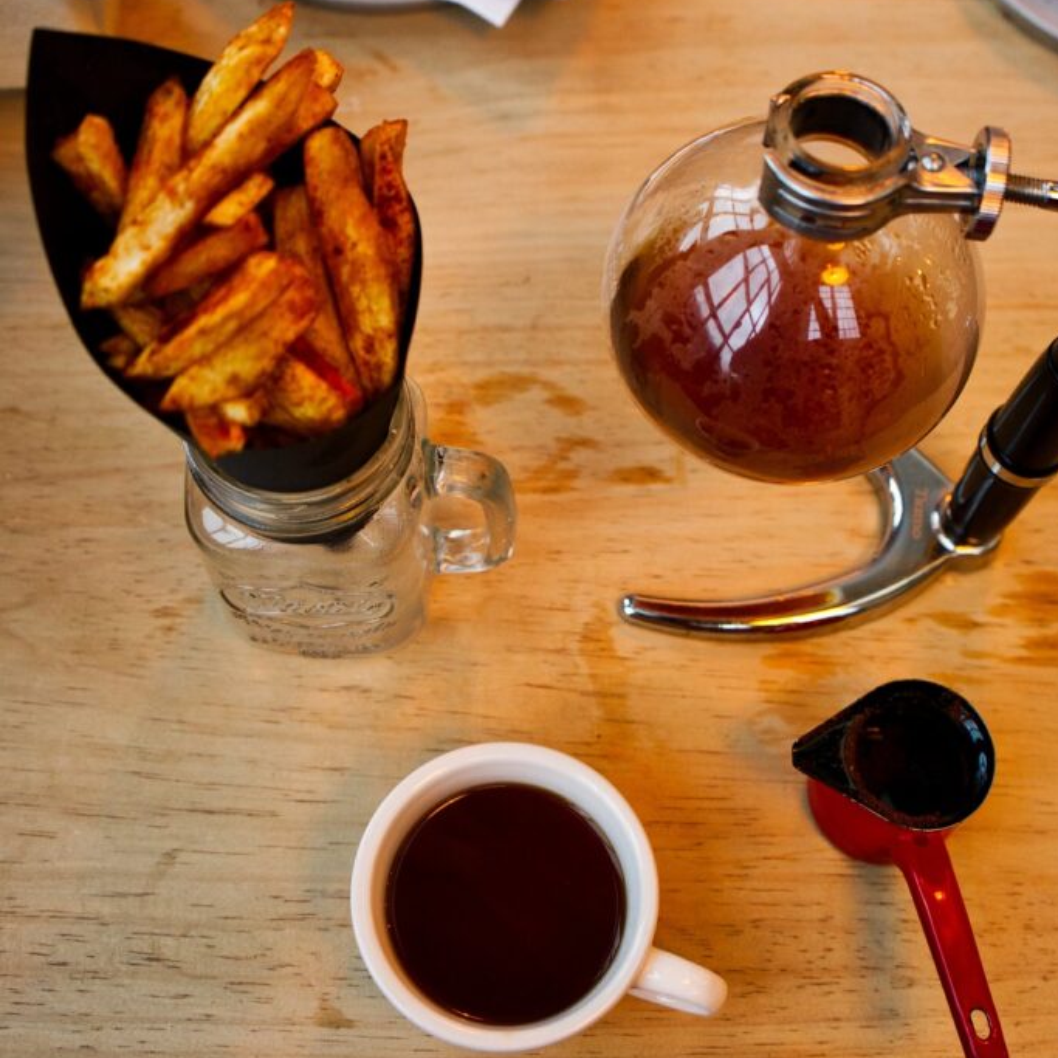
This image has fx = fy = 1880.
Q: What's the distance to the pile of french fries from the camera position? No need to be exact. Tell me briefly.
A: Roughly 19 inches from the viewpoint.
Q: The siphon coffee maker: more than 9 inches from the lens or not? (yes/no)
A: Yes.
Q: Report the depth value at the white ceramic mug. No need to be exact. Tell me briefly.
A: About 21 inches from the camera.
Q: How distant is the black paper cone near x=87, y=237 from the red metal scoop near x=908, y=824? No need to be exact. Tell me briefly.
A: roughly 11 inches
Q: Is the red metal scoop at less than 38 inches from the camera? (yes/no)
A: Yes.
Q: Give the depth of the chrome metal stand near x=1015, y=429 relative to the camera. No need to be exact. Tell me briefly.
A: About 22 inches from the camera.
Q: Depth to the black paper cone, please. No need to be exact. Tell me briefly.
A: 19 inches.
